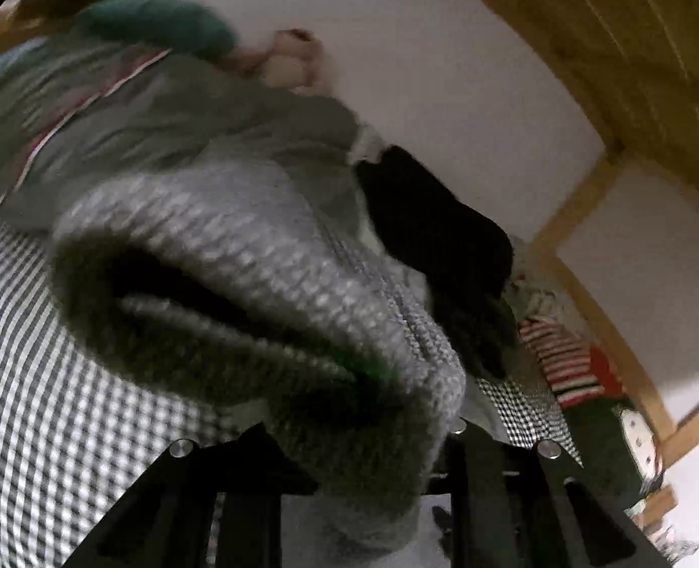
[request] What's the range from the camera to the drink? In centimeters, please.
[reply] Not in frame.
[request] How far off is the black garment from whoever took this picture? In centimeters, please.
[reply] 49.8 centimeters.
